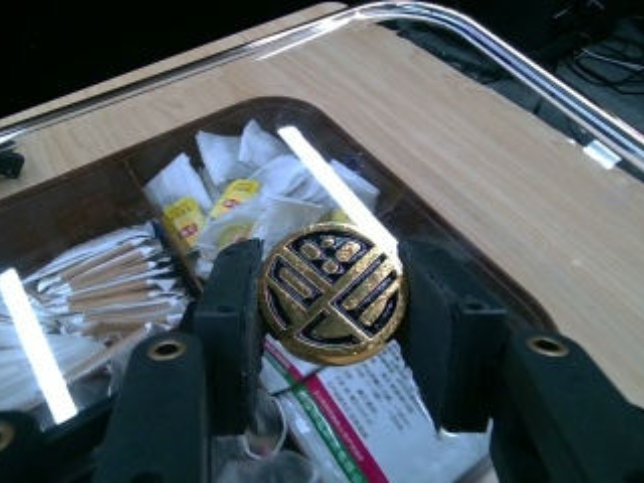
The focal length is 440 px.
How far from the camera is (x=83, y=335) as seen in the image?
202 millimetres

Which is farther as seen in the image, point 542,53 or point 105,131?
point 542,53

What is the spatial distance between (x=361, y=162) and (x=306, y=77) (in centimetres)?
19.5

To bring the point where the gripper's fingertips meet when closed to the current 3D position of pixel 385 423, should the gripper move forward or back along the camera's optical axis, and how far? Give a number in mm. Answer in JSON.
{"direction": "forward", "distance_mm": 75}

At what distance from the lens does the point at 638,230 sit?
1.058 ft

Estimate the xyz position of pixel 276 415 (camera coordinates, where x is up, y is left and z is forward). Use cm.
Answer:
(-7.4, 2.0, 18.4)

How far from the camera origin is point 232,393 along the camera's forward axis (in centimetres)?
7.3

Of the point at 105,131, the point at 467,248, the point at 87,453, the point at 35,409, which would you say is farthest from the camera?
the point at 105,131

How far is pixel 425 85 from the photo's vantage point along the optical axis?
0.424 metres

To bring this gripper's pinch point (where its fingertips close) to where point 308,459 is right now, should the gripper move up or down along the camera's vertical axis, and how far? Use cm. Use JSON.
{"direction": "down", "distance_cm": 8.0}

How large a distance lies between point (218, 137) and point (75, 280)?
130 mm

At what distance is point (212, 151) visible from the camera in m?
0.289

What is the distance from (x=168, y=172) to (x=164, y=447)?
26.0cm

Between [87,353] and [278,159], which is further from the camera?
[278,159]

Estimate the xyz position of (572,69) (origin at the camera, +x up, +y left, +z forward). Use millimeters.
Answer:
(618, -894, 1626)

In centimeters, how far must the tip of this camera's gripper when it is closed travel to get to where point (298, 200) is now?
15.6

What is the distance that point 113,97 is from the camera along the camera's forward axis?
40.7cm

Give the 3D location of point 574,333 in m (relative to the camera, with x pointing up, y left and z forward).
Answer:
(-0.055, -0.151, 0.272)

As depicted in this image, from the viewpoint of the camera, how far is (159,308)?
0.697 feet

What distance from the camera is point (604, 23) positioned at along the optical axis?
5.585 ft

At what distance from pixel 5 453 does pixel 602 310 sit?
0.314 meters

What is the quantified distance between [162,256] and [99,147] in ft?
0.577

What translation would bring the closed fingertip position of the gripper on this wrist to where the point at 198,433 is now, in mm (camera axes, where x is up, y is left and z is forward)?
(-16, 15, -62)

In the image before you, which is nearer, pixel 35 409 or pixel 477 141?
pixel 35 409

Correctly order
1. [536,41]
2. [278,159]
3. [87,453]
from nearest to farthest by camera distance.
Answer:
[87,453]
[278,159]
[536,41]

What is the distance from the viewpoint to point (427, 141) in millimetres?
375

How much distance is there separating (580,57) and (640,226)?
5.468ft
